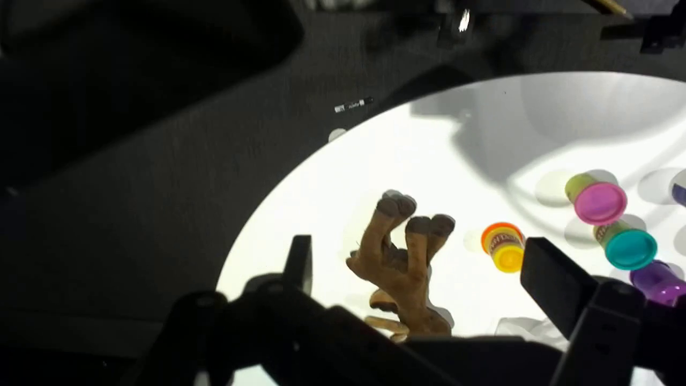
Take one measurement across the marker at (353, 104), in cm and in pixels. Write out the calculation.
Actual size ≈ 13.0 cm
Opposite edges: (334, 110), (373, 99)
Size in pixels = √((373 - 334)² + (110 - 99)²) = 41 px
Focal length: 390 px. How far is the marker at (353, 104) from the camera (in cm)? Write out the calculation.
Distance = focal length · actual size / size in pixels = 390 · 13.0 / 41 = 123.7 cm
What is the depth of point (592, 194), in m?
0.435
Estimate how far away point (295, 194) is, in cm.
54.6
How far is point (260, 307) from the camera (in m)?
0.109
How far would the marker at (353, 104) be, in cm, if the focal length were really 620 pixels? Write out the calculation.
Distance = focal length · actual size / size in pixels = 620 · 13.0 / 41 = 196.6 cm
